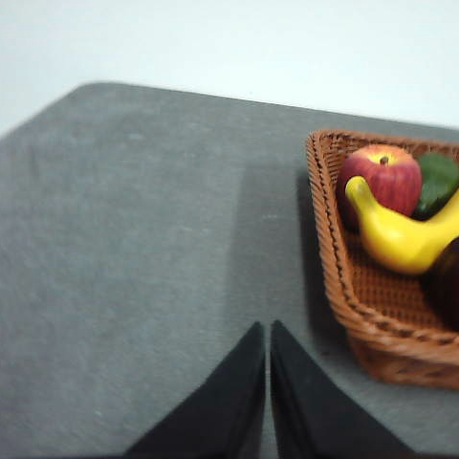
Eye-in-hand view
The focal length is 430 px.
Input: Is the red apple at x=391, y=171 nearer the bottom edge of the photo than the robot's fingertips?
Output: no
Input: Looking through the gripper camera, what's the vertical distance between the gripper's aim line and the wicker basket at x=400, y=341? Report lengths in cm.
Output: 5.4 centimeters down
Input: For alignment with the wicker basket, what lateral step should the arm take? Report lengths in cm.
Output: 6.3 centimeters right
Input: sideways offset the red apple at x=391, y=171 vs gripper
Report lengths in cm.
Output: 9.6 centimeters right
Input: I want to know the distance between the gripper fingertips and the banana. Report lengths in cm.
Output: 20.9 centimeters
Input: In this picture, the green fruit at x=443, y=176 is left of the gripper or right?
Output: right
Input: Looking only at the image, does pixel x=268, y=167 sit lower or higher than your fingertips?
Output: higher
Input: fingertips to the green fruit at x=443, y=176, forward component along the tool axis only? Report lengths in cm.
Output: 27.5 centimeters
